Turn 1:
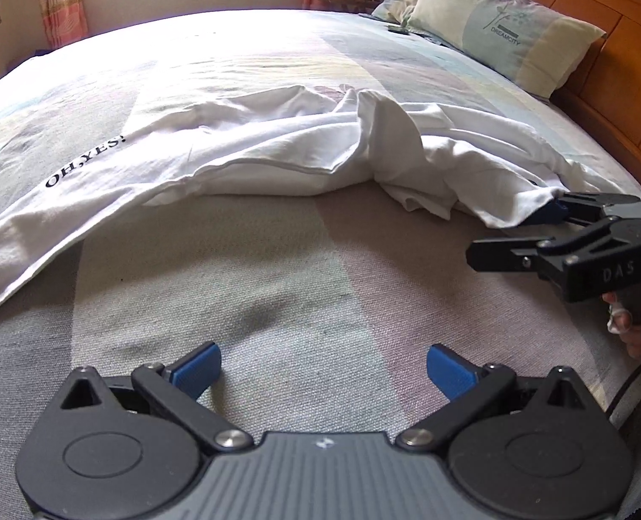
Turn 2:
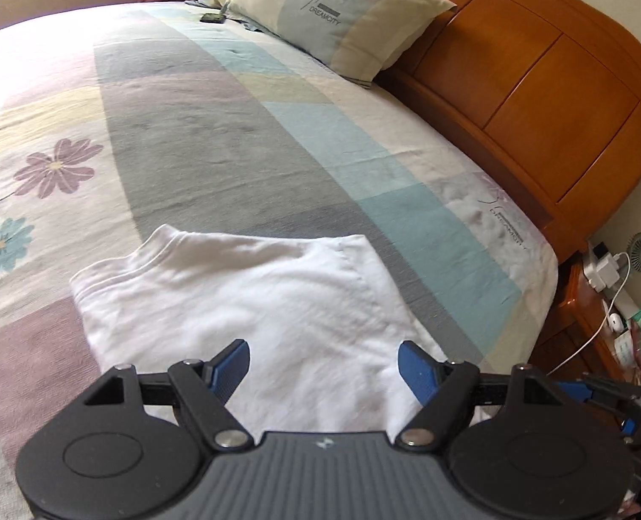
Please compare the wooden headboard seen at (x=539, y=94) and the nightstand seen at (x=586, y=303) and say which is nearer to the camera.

nightstand

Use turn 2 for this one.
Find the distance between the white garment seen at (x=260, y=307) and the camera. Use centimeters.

22.9

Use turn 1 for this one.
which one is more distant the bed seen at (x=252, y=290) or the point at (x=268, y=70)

point at (x=268, y=70)

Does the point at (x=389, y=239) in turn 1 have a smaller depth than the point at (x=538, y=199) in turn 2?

Yes

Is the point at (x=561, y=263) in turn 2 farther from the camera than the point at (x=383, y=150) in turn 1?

Yes

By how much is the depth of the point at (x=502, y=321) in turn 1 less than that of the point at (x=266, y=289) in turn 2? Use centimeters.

5.7

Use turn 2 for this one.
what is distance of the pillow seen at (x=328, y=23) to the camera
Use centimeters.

64.9

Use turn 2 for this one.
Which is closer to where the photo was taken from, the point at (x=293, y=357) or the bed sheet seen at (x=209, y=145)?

point at (x=293, y=357)

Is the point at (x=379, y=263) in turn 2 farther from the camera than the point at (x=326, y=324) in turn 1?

Yes

